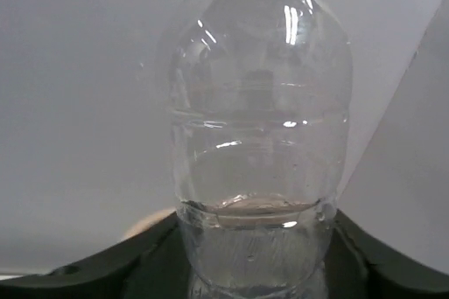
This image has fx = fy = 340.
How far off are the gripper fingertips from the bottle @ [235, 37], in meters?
0.329 m.
